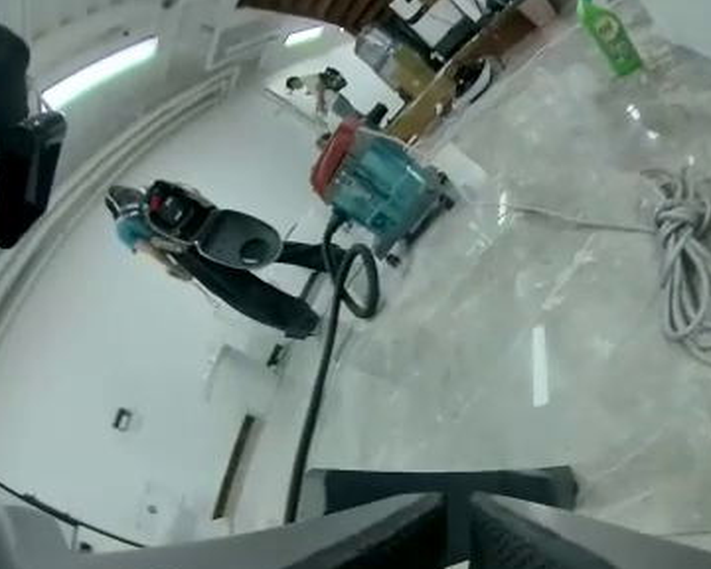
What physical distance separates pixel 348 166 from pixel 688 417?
3.398ft

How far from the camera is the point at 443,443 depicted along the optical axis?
0.416 meters

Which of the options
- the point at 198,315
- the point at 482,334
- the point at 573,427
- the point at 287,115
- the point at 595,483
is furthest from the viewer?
the point at 287,115

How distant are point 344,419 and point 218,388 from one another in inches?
66.01

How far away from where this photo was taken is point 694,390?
14.3 centimetres

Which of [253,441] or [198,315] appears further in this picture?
[198,315]

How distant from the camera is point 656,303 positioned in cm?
22.3

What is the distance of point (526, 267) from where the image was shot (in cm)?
46.6

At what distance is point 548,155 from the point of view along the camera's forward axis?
61.1cm

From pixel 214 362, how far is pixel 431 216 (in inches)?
72.68

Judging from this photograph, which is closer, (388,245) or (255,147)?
(388,245)

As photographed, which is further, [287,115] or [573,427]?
[287,115]

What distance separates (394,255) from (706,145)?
0.959m

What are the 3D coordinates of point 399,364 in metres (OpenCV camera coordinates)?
(0.099, 0.188, 0.687)

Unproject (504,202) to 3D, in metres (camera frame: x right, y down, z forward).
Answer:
(0.346, -0.214, 0.668)

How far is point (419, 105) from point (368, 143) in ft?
7.998

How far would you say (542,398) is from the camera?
301mm

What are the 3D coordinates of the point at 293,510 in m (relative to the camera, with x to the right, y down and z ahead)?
(-0.242, 0.679, 0.801)

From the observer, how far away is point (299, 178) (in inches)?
164.05

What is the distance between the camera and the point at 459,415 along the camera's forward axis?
1.372 ft

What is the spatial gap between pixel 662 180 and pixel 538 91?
0.923 meters

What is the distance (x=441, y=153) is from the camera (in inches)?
64.34

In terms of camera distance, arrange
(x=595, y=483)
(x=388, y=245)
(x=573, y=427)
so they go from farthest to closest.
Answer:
1. (x=388, y=245)
2. (x=573, y=427)
3. (x=595, y=483)
